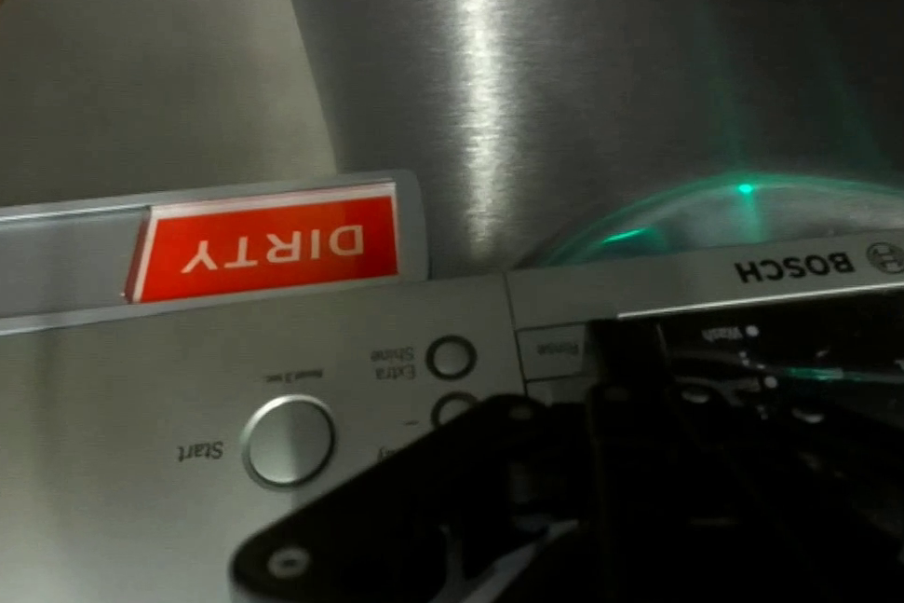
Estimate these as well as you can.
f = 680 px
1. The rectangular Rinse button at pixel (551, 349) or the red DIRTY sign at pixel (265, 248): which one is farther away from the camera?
red DIRTY sign
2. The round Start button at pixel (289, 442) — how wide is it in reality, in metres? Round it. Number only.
0.02
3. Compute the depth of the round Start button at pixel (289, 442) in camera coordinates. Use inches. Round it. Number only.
7
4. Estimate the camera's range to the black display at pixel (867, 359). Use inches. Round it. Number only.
7
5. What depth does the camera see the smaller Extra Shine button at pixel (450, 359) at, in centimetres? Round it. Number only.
18
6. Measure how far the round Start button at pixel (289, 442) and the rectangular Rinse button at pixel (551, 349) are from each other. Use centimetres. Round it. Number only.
7
